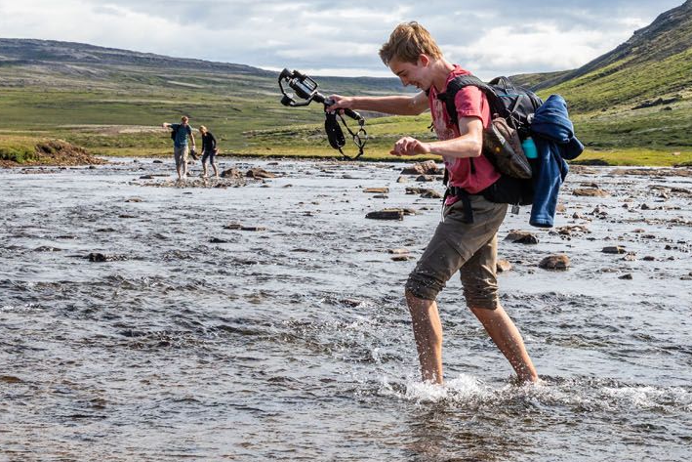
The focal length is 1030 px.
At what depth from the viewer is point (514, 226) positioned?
105 feet

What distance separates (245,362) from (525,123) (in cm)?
422

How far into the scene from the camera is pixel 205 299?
15815 mm

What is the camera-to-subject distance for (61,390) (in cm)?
1010

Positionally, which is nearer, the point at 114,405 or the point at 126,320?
the point at 114,405

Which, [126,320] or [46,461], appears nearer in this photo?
[46,461]

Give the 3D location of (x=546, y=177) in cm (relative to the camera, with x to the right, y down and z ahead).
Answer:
(185, -50, 937)

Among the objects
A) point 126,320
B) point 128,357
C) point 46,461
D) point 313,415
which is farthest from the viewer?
point 126,320

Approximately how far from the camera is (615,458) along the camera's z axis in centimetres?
776

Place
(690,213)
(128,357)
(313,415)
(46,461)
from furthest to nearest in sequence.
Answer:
(690,213) → (128,357) → (313,415) → (46,461)

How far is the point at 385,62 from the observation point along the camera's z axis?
31.0 ft

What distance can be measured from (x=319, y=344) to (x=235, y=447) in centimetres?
438

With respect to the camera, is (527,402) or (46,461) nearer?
(46,461)

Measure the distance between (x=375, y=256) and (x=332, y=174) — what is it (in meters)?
49.6

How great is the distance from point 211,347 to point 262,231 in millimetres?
15251

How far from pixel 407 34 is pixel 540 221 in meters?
2.09

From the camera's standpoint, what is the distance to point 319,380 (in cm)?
1063

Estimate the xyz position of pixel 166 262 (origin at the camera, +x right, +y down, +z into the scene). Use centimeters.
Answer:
(-344, 60, 2037)

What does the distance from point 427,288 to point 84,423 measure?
10.7ft

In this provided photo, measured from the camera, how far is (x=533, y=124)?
30.8 feet

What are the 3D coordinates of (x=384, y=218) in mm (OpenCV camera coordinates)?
(1197, -397, 32119)

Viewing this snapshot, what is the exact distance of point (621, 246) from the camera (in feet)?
75.3

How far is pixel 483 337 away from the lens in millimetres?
12921
